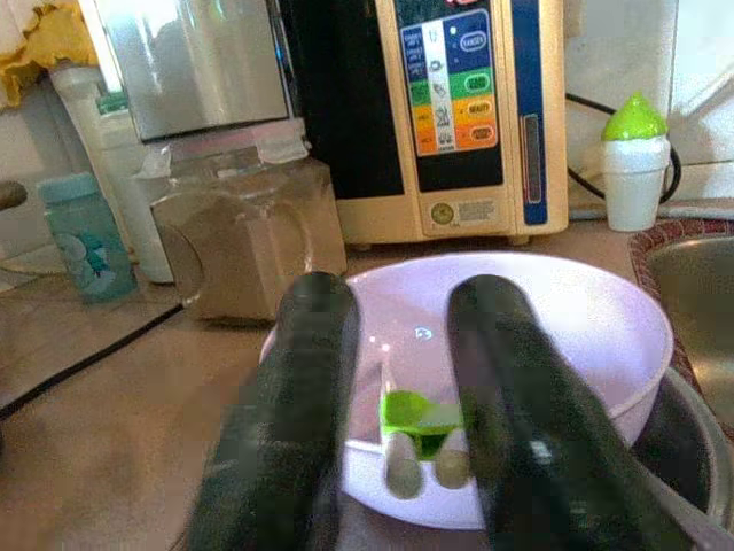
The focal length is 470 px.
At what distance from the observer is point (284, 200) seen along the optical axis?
0.323 m

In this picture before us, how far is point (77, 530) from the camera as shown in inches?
7.68

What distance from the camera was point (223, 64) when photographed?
297mm

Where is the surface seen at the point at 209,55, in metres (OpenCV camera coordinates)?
(-0.105, -0.140, 0.289)

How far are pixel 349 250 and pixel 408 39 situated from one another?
19.7cm

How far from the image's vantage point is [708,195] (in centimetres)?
45.9

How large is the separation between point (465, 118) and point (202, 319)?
0.860 feet

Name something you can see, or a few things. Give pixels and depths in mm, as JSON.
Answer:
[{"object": "green-tipped utensil", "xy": [420, 428], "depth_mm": 116}]

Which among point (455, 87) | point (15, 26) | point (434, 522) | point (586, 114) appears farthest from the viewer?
point (15, 26)

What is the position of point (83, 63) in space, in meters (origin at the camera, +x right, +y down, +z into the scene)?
(-0.347, -0.253, 0.541)

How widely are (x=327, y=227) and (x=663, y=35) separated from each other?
1.212ft

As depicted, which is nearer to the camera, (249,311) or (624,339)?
(624,339)

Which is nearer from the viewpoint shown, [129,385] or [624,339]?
[624,339]

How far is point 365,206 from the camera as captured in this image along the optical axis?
0.423m

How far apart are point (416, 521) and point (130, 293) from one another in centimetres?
43.4

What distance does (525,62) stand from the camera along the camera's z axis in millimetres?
338

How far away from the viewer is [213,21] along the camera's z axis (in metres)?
0.291

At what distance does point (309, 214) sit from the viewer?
345mm
